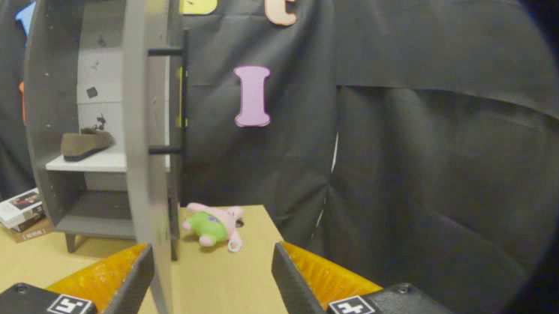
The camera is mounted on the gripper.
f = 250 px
**Estimate the distance from the camera to the spot at (231, 33). Roughly is fine.**
Its depth is about 906 mm.

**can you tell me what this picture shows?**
a gripper with orange fingers faces a grey cabinet with an open door and a pink and green plush toy on a wooden surface, with black sheeting and colorful letters behind.

**How far into the scene is the spot at (388, 217), counting from the camera? Roughly is fine.**
The spot at (388, 217) sits about 945 mm away.

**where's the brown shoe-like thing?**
it's on a shelf inside the grey cabinet.

**Looking at this photo, what's the depth of the cabinet near (48, 105)? Roughly is fine.**
Looks like 420 mm.

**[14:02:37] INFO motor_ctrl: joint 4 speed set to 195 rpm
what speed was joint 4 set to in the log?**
joint 4 was set to 195 rpm.

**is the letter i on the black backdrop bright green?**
no, it's purple

